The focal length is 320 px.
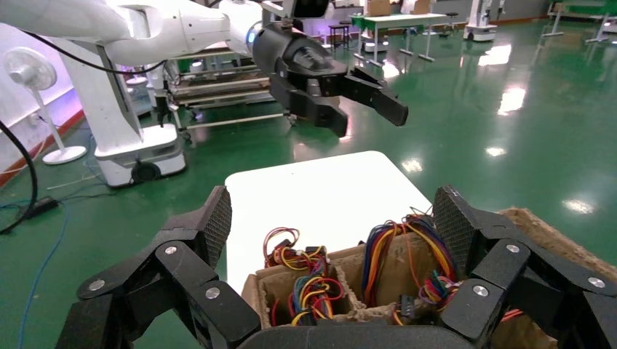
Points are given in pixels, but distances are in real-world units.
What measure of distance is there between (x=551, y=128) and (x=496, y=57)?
2.46 meters

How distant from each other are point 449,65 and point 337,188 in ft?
13.12

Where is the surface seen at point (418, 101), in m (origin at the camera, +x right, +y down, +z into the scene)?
(1.080, -0.770, 3.187)

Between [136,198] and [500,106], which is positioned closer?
[136,198]

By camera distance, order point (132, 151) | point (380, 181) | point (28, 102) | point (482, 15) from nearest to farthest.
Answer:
point (380, 181), point (132, 151), point (28, 102), point (482, 15)

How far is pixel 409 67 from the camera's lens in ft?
13.81

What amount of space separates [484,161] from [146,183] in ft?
7.53

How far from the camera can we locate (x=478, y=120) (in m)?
2.75

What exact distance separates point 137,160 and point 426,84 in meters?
3.06

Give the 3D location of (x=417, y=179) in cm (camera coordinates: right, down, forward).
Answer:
(68.3, 0.9, 203.3)

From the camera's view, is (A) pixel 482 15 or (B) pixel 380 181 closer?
(B) pixel 380 181

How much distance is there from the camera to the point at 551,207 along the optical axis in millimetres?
1750

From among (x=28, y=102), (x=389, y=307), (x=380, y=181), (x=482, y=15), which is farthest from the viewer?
(x=482, y=15)

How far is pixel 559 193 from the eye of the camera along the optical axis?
1847 millimetres

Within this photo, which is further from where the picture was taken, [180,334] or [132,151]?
[132,151]

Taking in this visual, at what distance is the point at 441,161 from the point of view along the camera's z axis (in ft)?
7.24

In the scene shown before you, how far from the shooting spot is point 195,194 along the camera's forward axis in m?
1.98

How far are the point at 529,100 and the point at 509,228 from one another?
12.135 ft

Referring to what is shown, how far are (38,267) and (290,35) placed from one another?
181.7 cm

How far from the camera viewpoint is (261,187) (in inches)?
39.13

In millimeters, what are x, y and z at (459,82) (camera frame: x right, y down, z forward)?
(1708, -1095, 3623)

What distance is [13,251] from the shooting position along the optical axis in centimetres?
162.1

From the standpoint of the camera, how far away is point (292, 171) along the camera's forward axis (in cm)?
106.2
